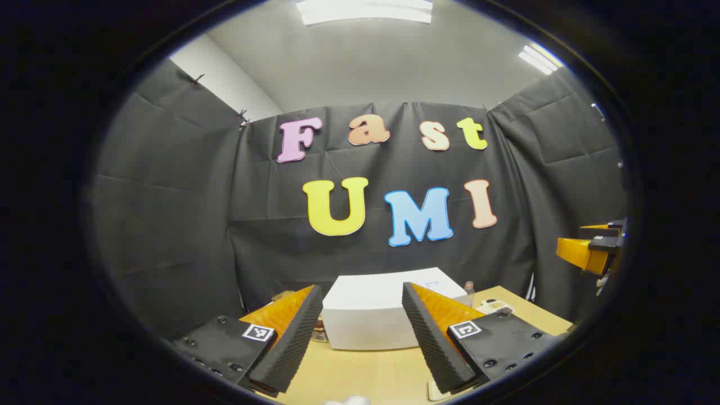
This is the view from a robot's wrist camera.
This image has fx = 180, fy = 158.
Using depth, how far is pixel (400, 90) from the white microwave oven seen at (374, 318), in millimeters?
2739 mm
Using depth, how far is pixel (471, 273) from pixel (339, 148), in millimeters?
1119 mm
Using depth, how far is pixel (374, 214) from pixel (417, 180), in millimeters?
321 mm
Using depth, how far is pixel (327, 167) from pixel (403, 260), in millimeters?
700 mm
I need to know which of pixel (471, 273) and the white microwave oven seen at (374, 318) is farther from the camera.
Pixel (471, 273)
What's the z-distance of pixel (374, 214) from the camera, in millimeters?
923 mm
What distance separates pixel (400, 90) from the camera, in millimeters?
1982 mm
Estimate the distance from the camera to pixel (339, 148). Measure in millimeters.
995 mm
